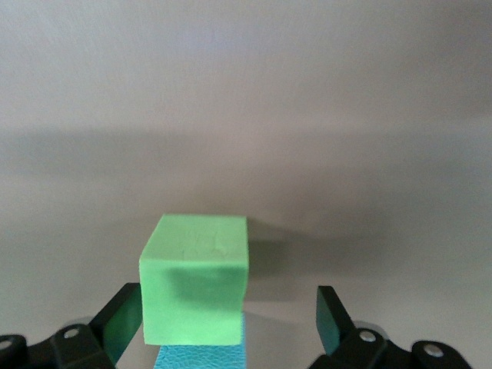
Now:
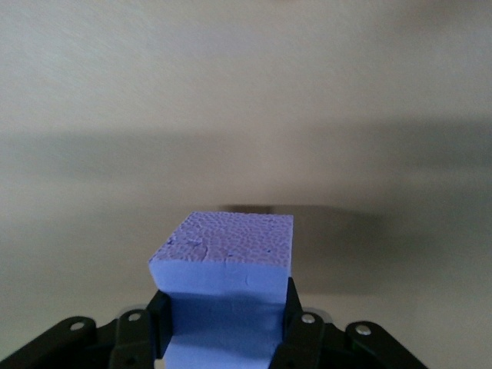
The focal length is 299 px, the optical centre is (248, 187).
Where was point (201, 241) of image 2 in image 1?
moved
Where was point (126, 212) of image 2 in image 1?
[56, 39]
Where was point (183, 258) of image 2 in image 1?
moved
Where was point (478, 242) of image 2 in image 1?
[456, 86]
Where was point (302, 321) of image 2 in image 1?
on the gripper
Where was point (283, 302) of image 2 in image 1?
on the gripper
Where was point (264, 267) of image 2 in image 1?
moved
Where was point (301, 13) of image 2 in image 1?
out of view
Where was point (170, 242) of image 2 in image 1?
moved
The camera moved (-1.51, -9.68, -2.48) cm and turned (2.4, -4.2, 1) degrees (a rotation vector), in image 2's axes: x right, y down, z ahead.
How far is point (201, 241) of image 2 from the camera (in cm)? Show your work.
Match in image 1: it moved, so can't triangulate
Depth by eye ≈ 14.4 cm
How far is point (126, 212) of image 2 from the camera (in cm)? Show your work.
Match in image 1: (56, 39)
Lens distortion: small
Without the rotation = (56, 39) rotated by (-2.4, 4.2, -1) degrees = (87, 63)
Parallax in y = 63 − 212 = -149 px
Pixels from centre = 63 − 187 = -124 px
Depth = (focal length × move down − pixels from centre × move ahead) / parallax = (299 × (-9.68) − (-124) × (-2.48)) / (-149) = (-2894.32 − 307.52) / (-149) = -3201.84 / (-149) = 21.5 cm
